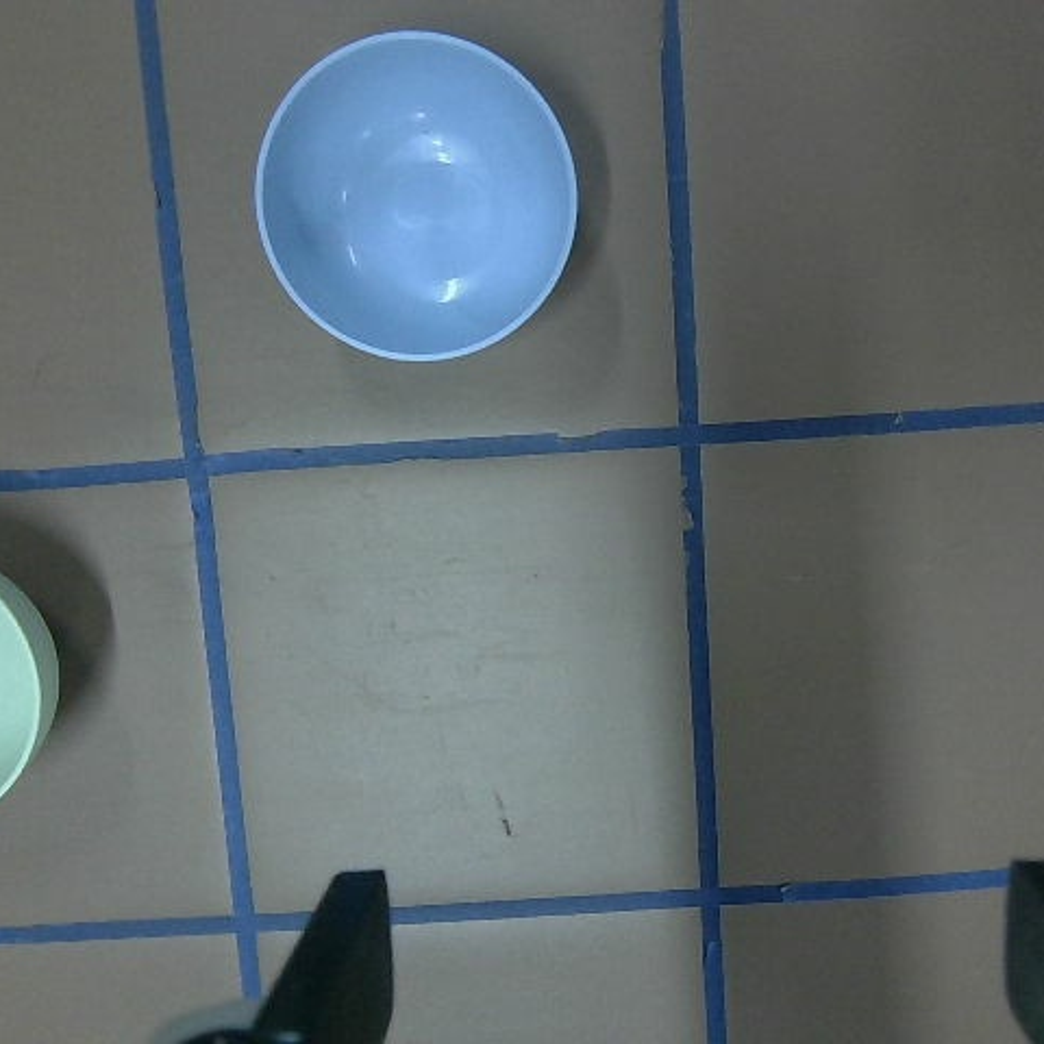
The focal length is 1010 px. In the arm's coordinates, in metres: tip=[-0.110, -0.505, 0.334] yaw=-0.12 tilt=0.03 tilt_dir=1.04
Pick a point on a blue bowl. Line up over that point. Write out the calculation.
Blue bowl: at (416, 190)
Where the gripper would land: (634, 584)
Error right in the picture: about -0.097 m
Error up in the picture: about 0.189 m
Picture right, in the arm's axes = (cos(yaw), sin(yaw)) = (cos(-0.12), sin(-0.12)) = (0.993, -0.120)
Picture up, in the arm's axes = (-sin(yaw), cos(yaw)) = (0.120, 0.993)
Move = error right * picture right + error up * picture up = -0.097 * (0.993, -0.120) + 0.189 * (0.120, 0.993) = (-0.074, 0.199) m
Goal = tip + move = (-0.110, -0.505) + (-0.074, 0.199) = (-0.184, -0.306) m
Distance to move = sqrt((-0.074)^2 + 0.199^2) = 0.212 m
Lined up before moving (within 0.02 m)? 0.212 >= 0.02, so no
